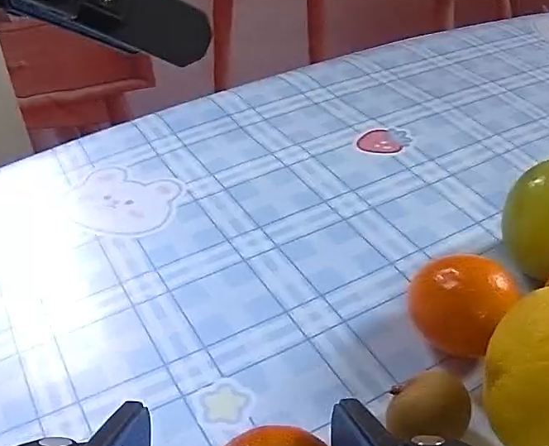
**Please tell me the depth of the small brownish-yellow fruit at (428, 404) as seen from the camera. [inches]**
6.7

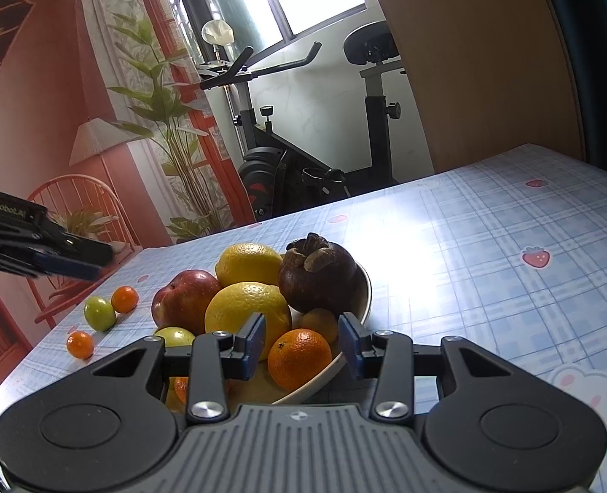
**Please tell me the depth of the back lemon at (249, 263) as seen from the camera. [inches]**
10.5

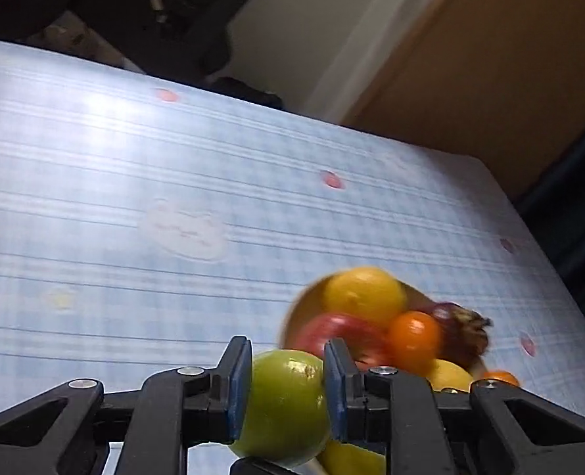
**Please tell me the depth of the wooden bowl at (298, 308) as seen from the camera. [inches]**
12.7

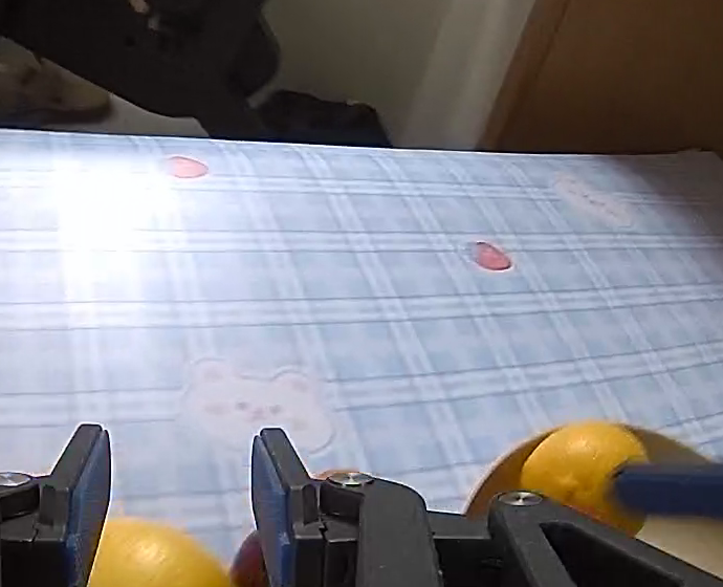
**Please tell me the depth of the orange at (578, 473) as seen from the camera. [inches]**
10.8

